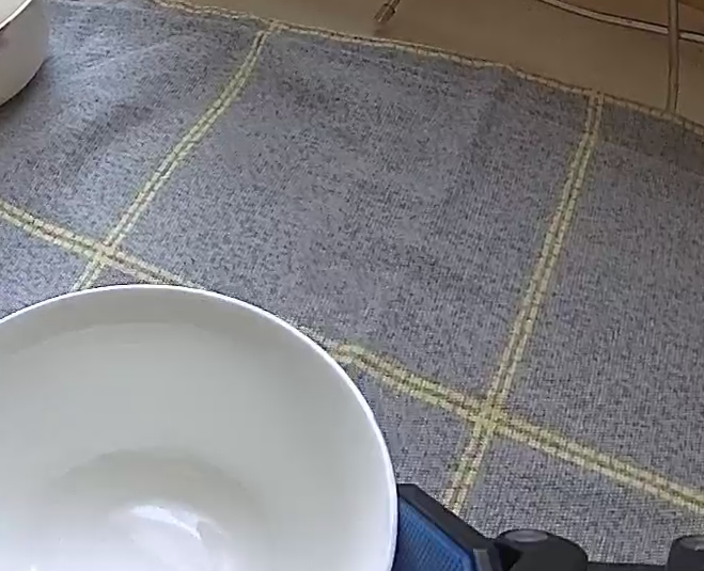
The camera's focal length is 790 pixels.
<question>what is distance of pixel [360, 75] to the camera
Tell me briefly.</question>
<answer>0.35 m, roughly.</answer>
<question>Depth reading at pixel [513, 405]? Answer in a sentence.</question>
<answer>It's about 0.26 m away.</answer>
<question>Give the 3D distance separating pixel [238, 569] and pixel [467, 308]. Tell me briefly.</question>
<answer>Just about 0.15 m.</answer>
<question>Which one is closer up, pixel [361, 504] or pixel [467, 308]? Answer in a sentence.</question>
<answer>Pixel [361, 504] is nearer.</answer>
